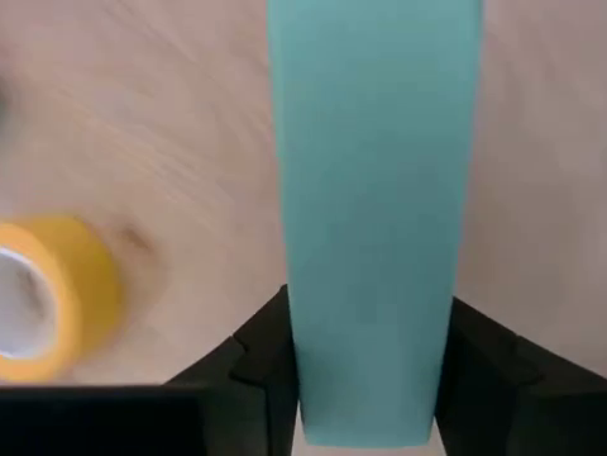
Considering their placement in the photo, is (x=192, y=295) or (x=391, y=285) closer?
(x=391, y=285)

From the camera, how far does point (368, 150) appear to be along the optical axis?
0.06 metres

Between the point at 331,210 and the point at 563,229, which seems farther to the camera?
the point at 563,229

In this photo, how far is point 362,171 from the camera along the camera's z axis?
0.06m

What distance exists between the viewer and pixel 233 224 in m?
0.15

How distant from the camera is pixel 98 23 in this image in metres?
0.16

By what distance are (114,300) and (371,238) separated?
0.14m

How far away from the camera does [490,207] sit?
0.13 meters

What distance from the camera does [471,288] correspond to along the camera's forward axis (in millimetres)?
134

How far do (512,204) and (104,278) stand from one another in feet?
0.50

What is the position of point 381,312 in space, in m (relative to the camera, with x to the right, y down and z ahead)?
(0.014, 0.015, 0.074)

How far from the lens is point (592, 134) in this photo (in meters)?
0.12

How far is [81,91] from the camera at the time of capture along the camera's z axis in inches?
6.48

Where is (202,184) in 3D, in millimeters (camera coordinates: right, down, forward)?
(-38, -17, 156)

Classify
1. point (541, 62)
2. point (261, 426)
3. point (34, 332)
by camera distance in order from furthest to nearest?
point (34, 332) > point (541, 62) > point (261, 426)

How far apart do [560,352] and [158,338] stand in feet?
0.50

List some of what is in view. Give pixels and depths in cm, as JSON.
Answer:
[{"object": "pale green stapler", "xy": [373, 190], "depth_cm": 6.4}]

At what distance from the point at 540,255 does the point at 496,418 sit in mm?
81
